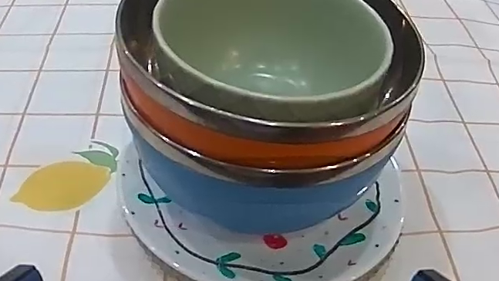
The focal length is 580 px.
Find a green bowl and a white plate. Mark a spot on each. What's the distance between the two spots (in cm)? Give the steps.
Green bowl: pixel (247, 38), depth ≈ 24.1 cm
White plate: pixel (324, 262), depth ≈ 25.8 cm
Offset across the image ≈ 10.4 cm
Depth offset = 25.8 − 24.1 = 1.7 cm
Total distance = √(offset across the image² + depth offset²) = √(10.4² + 1.7²) = 10.5 cm
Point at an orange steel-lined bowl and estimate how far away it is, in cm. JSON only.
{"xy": [221, 147], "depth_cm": 19.8}
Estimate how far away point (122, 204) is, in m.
0.269
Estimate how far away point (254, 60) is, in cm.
23.8
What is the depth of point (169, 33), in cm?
22.0
